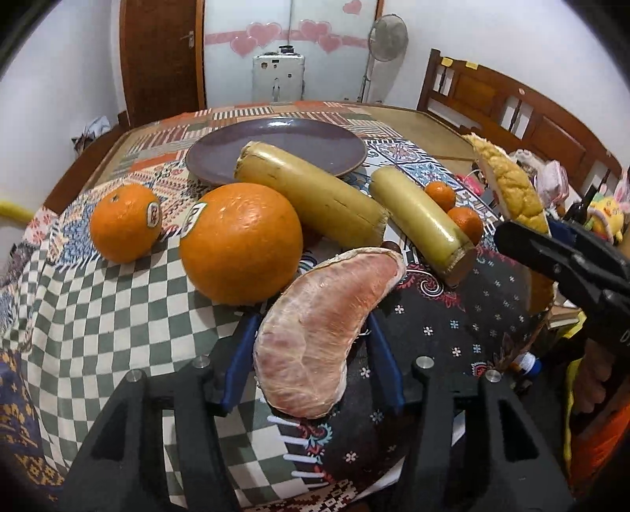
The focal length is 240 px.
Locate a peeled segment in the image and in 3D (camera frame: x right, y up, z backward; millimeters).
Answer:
[319, 331], at (2, -33, -101)

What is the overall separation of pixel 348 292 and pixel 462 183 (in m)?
0.26

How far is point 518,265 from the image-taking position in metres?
0.18

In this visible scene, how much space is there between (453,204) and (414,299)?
120 millimetres

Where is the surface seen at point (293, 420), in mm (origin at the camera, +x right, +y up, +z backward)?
(-10, -77, -92)

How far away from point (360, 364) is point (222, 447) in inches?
3.19

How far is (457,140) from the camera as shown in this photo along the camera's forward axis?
1081 millimetres

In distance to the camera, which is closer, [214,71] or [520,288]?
[520,288]

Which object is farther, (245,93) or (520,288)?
(245,93)

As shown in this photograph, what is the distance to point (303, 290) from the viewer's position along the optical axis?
0.364 feet

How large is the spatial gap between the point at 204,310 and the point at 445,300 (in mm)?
153

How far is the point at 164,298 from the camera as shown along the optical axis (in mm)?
131

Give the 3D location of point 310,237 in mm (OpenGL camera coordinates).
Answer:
(-4, 12, -174)

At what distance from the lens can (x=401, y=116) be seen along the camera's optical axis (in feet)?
3.91

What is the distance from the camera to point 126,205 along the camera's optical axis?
0.13 m

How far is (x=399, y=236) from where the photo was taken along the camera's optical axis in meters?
0.18

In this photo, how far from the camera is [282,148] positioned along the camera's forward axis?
0.865 ft

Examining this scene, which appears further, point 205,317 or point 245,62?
point 245,62
